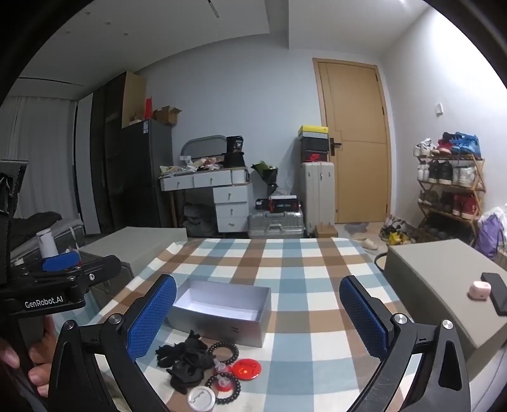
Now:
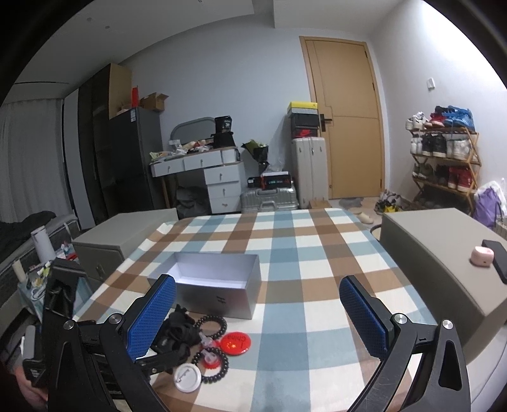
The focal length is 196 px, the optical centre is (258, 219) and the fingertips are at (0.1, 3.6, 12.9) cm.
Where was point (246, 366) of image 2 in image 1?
[256, 390]
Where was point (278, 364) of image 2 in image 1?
[286, 389]
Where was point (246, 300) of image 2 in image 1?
[258, 331]
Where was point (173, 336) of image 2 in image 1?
[188, 361]
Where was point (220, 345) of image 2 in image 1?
[232, 371]
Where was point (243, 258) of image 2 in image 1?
[255, 290]
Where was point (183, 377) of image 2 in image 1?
[197, 399]
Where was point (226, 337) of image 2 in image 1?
[238, 364]
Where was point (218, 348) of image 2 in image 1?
[231, 373]
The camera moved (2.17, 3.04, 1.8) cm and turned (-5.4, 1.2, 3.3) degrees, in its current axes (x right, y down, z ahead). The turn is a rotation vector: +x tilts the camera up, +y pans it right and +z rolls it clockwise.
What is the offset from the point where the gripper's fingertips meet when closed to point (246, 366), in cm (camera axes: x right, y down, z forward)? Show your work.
Match in image 1: (256, 390)
Lens distortion: too large to triangulate
Estimated depth ~ 19.5 cm
Right of the camera ~ -1.6 cm
Down from the camera ~ 18.5 cm
Offset = (right, down, depth) - fingertips = (-1.6, 18.5, 19.5) - (0.1, 3.6, 12.9) = (-1.7, 14.9, 6.6) cm
Between the fingers? no
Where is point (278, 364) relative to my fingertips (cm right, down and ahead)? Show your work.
Match in image 1: (286, 389)
Lens distortion: too large to triangulate
Estimated depth ~ 19.5 cm
Right of the camera ~ 2.5 cm
Down from the camera ~ 18.1 cm
Offset = (right, down, depth) - fingertips = (2.5, 18.1, 19.5) - (0.1, 3.6, 12.9) = (2.4, 14.5, 6.6) cm
Between the fingers? no
